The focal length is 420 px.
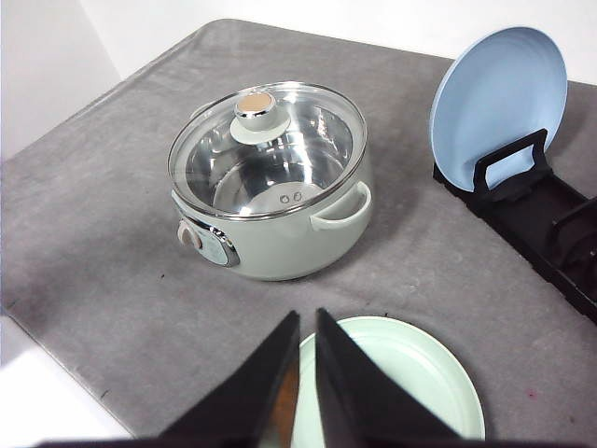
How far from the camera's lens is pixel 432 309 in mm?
481

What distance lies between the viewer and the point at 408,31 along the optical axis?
816 mm

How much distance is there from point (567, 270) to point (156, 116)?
2.393 ft

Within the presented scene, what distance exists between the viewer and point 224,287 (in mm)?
544

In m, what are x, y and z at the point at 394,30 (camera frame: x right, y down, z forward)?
(0.171, -0.377, 0.831)

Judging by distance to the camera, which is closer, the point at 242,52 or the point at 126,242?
the point at 126,242

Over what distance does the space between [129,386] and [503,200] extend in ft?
1.659

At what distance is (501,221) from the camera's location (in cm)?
52.0

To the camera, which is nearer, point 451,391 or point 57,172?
point 451,391

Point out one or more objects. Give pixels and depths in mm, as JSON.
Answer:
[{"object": "pale green plate", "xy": [420, 374], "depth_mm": 431}, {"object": "sage-green steamer", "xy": [290, 253], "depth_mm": 472}, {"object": "upright blue plate", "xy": [499, 93], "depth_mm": 529}, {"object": "black dish rack", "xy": [541, 215], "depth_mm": 531}]

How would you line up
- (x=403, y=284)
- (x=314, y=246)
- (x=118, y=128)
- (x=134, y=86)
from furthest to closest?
(x=134, y=86)
(x=118, y=128)
(x=403, y=284)
(x=314, y=246)

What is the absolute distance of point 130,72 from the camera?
153.4 cm

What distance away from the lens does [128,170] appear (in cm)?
72.9

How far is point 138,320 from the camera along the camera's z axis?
532 millimetres

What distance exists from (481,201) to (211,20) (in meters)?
0.892

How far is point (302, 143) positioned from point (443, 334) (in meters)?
0.304

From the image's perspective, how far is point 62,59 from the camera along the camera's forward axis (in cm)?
140.3

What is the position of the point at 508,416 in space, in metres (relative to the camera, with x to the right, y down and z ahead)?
(0.191, 0.183, 0.400)
